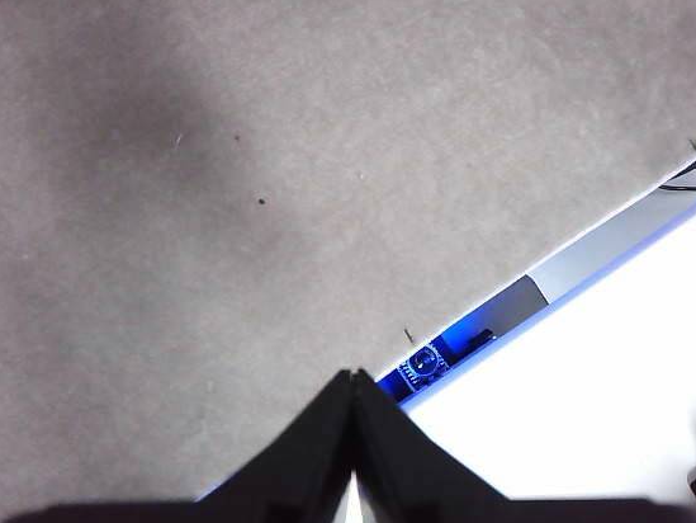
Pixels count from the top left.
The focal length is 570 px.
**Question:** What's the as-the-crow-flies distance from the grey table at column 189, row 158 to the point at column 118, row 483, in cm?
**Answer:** 16.7 centimeters

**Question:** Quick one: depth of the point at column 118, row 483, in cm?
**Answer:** 28.1 centimeters

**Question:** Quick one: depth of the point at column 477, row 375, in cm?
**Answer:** 32.1 centimeters

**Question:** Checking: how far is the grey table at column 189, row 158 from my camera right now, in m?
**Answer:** 0.305 meters

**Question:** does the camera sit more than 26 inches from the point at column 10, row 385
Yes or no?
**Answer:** No

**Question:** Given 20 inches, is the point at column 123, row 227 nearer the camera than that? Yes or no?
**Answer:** Yes

